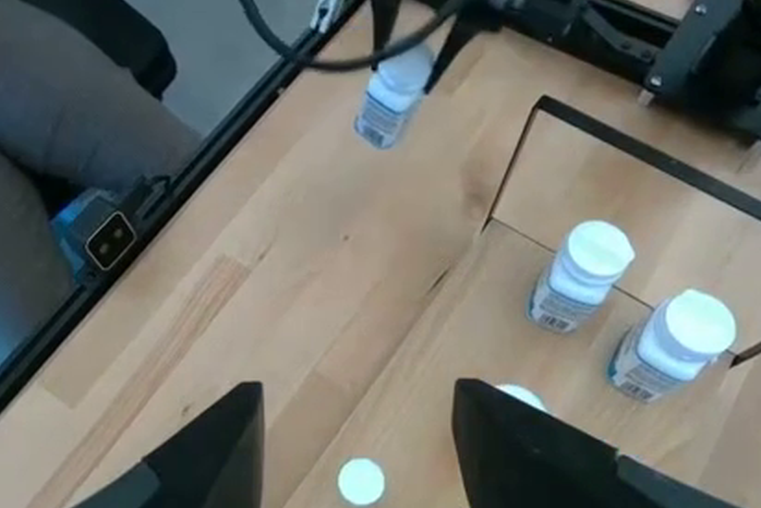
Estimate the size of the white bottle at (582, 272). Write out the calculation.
Real size ≈ 8.5 cm
Edges: (545, 326), (615, 226)
Size in pixels = sqrt((615 - 545)^2 + (326 - 226)^2) = 122 px
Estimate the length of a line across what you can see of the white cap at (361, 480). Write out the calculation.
Real size ≈ 2.7 cm
Edges: (361, 459), (361, 507)
Size in pixels = 507 - 459 = 48 px
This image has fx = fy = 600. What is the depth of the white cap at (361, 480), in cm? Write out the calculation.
Depth = focal length * real size / size in pixels = 600 * 2.7 / 48 = 33.8 cm
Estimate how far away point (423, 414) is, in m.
0.417
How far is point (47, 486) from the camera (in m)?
0.463
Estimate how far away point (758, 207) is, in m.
0.307
